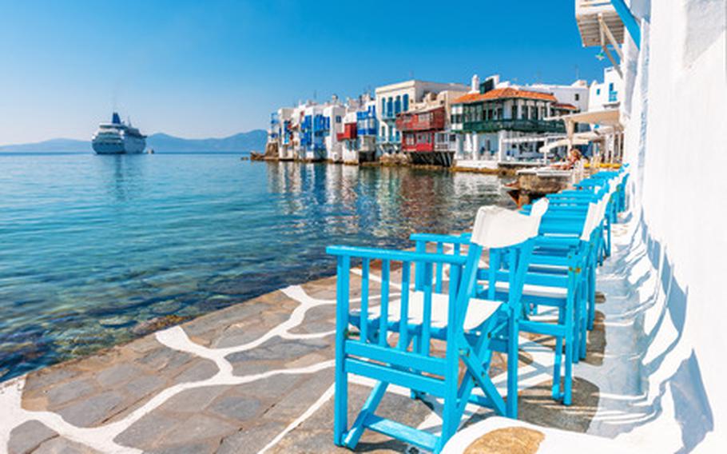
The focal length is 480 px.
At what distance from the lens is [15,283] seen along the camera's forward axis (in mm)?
9578

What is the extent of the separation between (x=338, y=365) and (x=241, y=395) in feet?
3.62

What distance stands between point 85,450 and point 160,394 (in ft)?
2.15

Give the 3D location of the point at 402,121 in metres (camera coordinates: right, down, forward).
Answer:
(5.07, -13.74, 63.00)

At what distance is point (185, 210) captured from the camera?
22406mm

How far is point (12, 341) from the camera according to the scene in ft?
20.1

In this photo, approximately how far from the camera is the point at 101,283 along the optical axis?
928 cm

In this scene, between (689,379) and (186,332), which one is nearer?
(689,379)

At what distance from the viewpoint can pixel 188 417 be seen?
9.84 ft

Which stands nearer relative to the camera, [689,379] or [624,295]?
[689,379]

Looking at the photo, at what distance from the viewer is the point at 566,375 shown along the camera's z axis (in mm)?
2842

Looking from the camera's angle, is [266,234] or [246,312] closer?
[246,312]

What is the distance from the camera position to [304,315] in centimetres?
496

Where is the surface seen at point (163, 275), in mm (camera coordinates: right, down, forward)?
(-4047, 977, 9742)

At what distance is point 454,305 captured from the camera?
6.89 ft

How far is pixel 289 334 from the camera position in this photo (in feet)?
14.5

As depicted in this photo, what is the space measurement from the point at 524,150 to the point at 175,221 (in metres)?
40.8

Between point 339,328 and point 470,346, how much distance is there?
0.66 meters

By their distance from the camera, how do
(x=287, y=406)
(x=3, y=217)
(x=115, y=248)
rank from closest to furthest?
(x=287, y=406)
(x=115, y=248)
(x=3, y=217)

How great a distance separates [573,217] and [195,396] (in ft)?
12.6

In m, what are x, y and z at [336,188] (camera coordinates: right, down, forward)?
(-2.01, -2.91, 36.19)

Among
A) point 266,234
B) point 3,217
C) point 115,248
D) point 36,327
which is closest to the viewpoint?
point 36,327

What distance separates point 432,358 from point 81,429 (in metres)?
2.26
